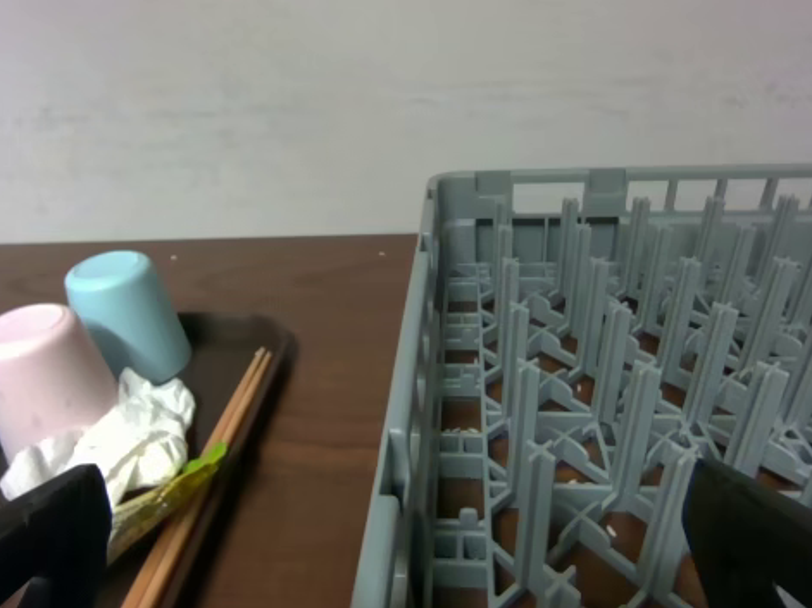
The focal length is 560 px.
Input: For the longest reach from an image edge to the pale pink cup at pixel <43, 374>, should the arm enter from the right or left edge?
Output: right
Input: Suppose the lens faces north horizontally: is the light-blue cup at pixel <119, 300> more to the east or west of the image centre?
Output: west
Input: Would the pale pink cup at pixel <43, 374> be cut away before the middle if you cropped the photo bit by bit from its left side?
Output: yes
